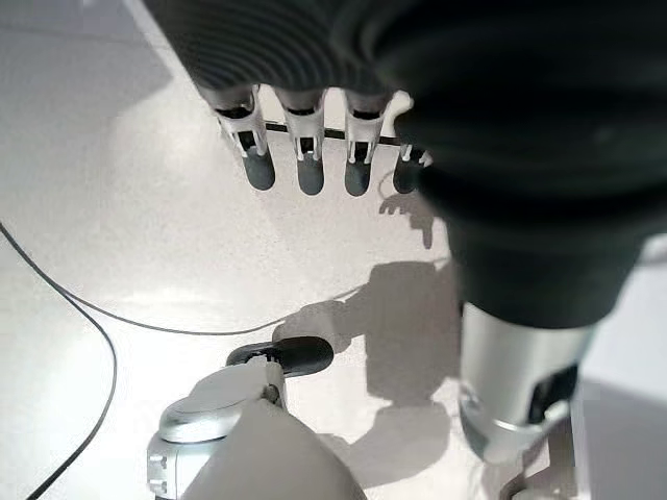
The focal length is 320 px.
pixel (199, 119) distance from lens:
68.1 centimeters
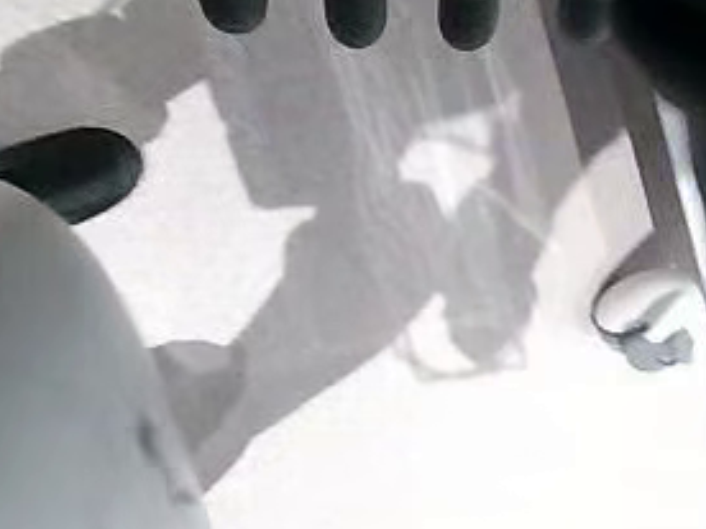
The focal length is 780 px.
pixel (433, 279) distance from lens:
75.8 centimeters
